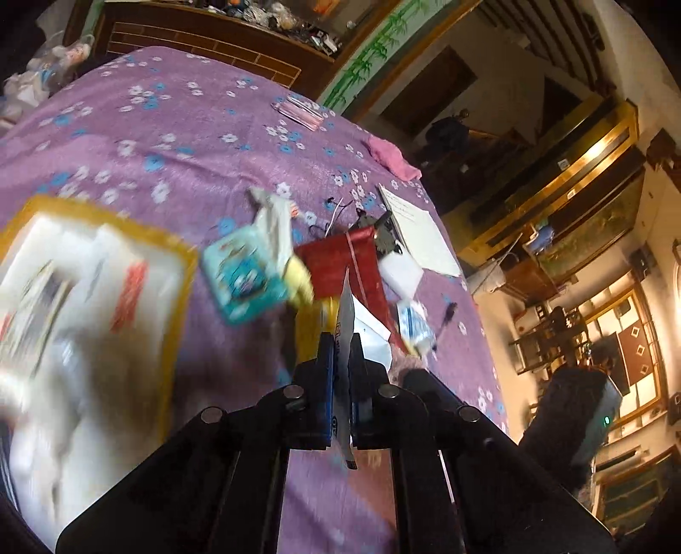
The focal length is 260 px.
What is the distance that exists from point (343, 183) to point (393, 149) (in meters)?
0.29

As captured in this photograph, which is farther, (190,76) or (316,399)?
(190,76)

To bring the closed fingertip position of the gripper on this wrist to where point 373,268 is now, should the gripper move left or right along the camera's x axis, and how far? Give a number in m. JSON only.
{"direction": "right", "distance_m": 0.035}

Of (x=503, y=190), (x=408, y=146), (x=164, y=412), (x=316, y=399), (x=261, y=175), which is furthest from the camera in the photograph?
(x=408, y=146)

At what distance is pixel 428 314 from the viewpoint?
383 millimetres

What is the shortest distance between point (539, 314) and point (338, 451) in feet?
13.90

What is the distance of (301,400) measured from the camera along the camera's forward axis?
0.241 feet

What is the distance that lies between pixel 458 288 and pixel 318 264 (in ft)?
1.19

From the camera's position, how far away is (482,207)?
1990mm

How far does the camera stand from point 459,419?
0.06 metres

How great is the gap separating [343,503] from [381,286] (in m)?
0.20

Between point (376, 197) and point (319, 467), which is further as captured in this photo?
point (376, 197)

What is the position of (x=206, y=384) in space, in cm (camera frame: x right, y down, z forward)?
(-9.6, 7.7, 16.4)

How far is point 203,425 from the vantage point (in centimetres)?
6.0

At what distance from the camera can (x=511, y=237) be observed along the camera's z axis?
196.6 centimetres

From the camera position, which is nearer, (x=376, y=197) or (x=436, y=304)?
(x=436, y=304)

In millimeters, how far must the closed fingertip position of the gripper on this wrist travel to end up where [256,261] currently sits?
111

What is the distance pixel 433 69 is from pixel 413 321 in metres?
4.84

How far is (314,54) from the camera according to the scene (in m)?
0.81

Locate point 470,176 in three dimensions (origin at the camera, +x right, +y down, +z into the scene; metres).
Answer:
(1.675, -1.294, 2.829)

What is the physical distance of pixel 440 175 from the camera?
3.00 metres

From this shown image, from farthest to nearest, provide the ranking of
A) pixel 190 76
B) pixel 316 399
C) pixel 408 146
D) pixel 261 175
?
pixel 408 146 → pixel 190 76 → pixel 261 175 → pixel 316 399

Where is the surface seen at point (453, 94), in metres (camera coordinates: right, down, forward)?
(2.042, -3.230, 3.444)

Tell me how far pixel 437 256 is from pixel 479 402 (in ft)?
0.94

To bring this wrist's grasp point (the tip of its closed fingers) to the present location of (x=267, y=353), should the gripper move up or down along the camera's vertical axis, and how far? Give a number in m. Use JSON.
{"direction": "down", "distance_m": 0.027}

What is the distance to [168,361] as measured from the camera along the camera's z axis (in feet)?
0.43

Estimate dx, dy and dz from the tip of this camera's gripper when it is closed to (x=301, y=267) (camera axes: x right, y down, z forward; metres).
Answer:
(-0.031, -0.045, 0.101)
